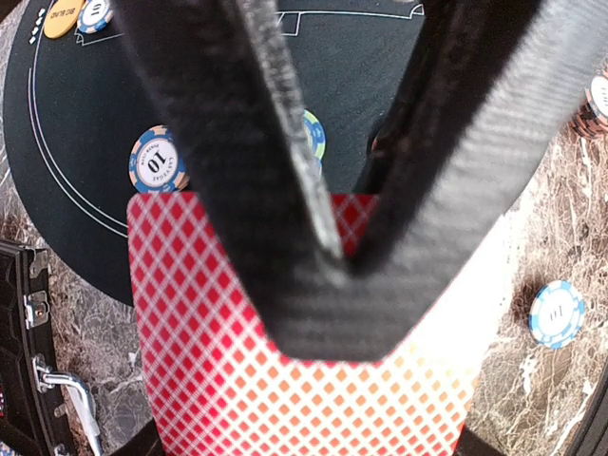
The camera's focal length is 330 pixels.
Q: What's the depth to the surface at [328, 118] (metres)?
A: 0.174 metres
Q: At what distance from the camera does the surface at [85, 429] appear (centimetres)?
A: 19.8 centimetres
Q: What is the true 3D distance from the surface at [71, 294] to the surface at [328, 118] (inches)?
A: 8.7 inches
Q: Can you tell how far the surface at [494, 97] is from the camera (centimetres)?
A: 2.7 centimetres
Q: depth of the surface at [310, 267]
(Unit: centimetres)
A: 3.9 centimetres
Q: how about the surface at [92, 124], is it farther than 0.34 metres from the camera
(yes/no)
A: no
